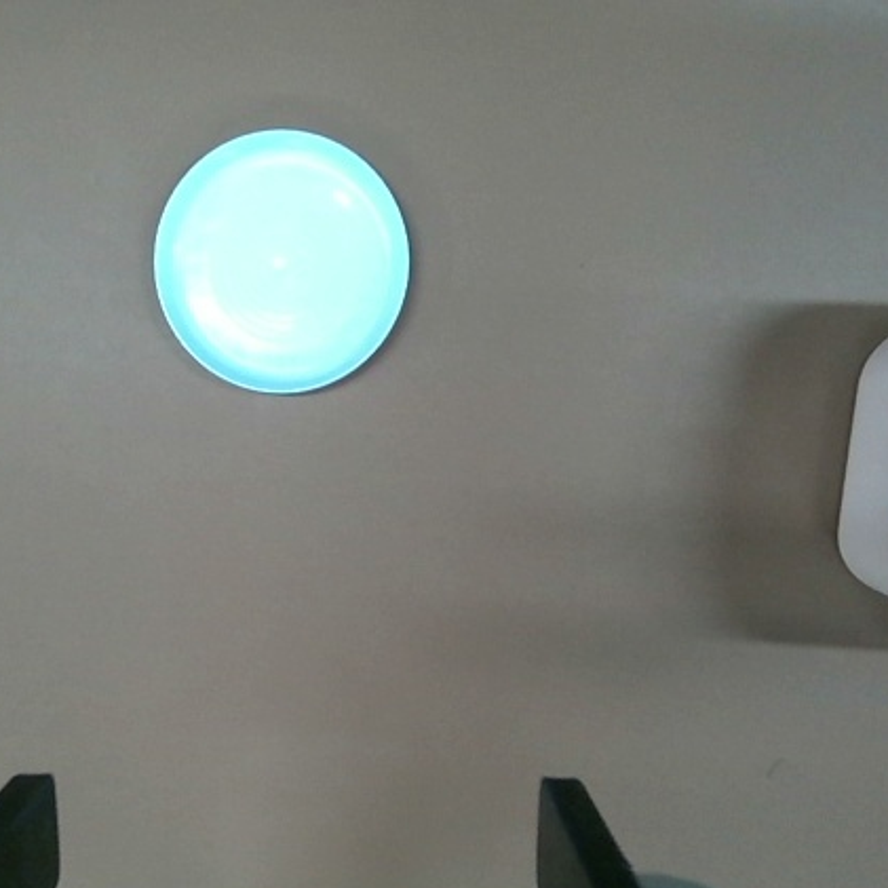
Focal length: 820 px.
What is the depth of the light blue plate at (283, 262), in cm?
58.7
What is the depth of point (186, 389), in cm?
62.1
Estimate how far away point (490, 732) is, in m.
0.652
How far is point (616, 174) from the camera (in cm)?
58.7
